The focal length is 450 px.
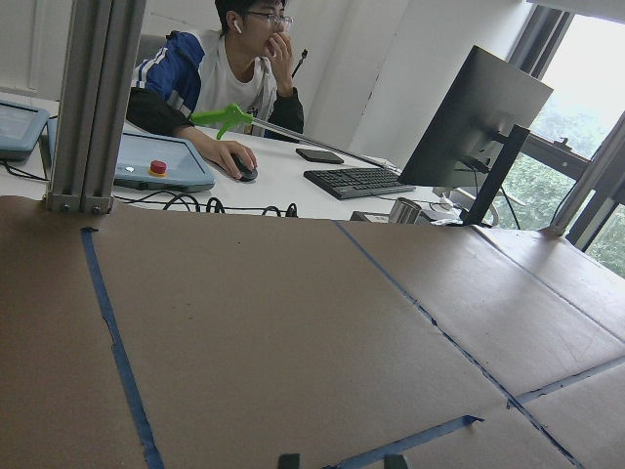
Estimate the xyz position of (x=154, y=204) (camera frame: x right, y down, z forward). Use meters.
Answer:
(-0.286, -0.059, 0.822)

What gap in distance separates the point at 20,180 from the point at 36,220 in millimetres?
313

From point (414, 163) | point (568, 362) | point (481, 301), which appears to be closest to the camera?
point (568, 362)

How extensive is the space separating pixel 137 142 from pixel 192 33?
463 mm

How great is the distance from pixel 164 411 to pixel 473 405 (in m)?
0.324

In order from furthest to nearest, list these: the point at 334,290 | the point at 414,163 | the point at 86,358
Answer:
the point at 414,163
the point at 334,290
the point at 86,358

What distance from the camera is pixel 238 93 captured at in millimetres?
1351

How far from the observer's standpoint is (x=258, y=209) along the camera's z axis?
97.0 centimetres

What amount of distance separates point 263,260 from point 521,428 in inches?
13.99

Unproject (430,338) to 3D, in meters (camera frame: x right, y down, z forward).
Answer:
(0.148, 0.128, 0.575)

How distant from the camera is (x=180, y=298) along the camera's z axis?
0.471 m

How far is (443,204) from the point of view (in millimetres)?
1486

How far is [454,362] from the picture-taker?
0.549 metres

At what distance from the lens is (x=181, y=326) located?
17.10 inches

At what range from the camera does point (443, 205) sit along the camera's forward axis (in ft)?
4.877

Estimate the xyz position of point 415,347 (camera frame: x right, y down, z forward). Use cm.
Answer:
(12.3, 13.3, 54.6)

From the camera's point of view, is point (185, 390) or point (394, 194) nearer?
point (185, 390)

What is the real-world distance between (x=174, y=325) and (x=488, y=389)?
36.0cm

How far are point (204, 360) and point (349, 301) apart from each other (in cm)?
22.8

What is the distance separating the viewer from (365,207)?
122.5 cm

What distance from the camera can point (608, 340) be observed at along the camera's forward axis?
772mm

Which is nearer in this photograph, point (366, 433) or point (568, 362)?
point (366, 433)
